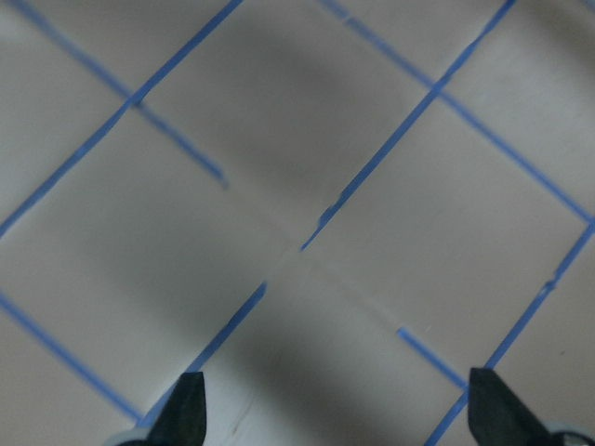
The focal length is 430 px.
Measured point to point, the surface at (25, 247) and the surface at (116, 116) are 16.3 cm apart.
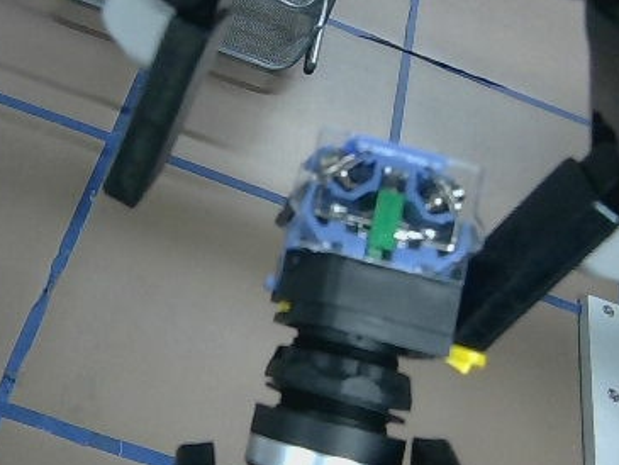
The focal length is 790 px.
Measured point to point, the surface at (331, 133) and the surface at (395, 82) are 11.0 cm apart.
